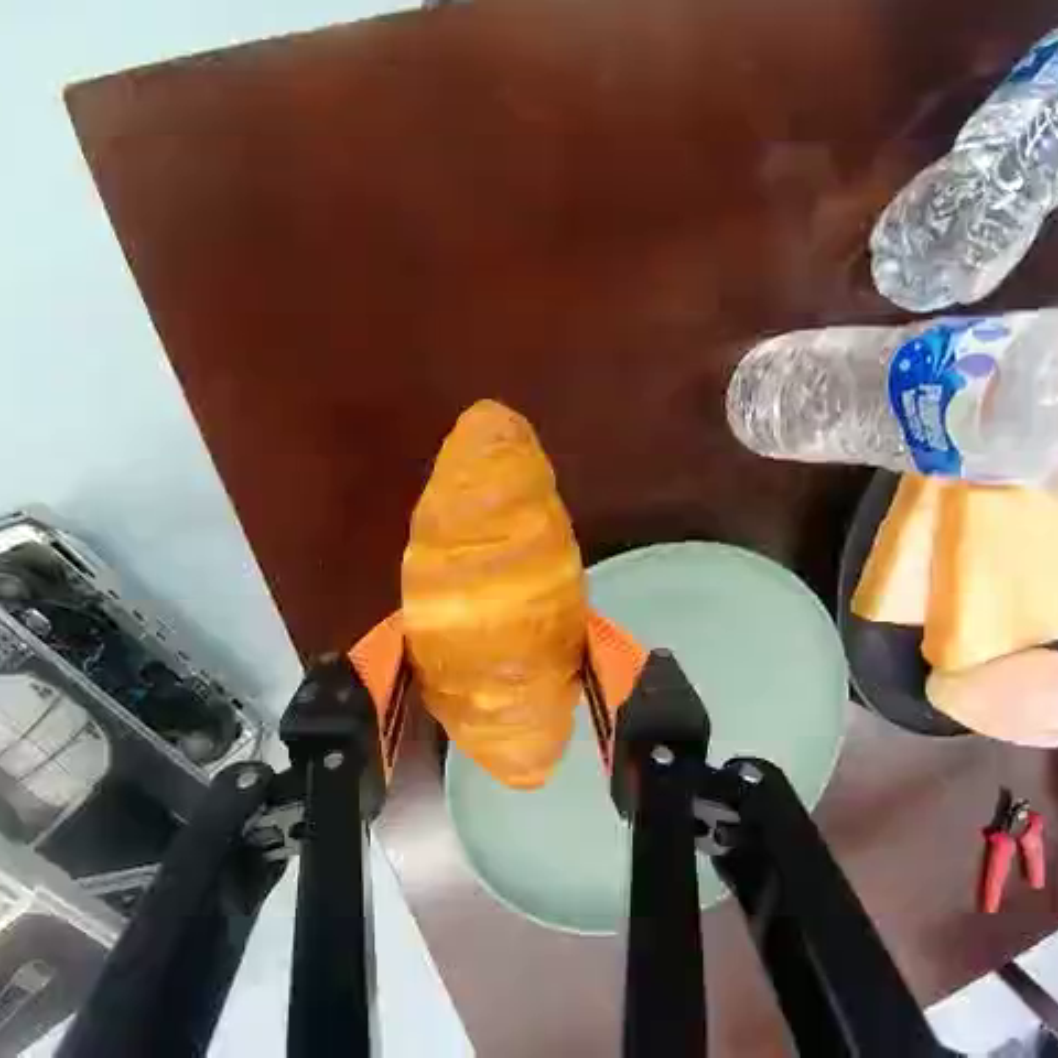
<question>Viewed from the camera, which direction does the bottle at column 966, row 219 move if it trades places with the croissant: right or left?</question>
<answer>left</answer>
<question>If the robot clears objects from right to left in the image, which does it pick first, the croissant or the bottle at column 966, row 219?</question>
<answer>the bottle</answer>
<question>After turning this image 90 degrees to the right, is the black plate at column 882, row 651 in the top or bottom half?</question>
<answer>bottom</answer>
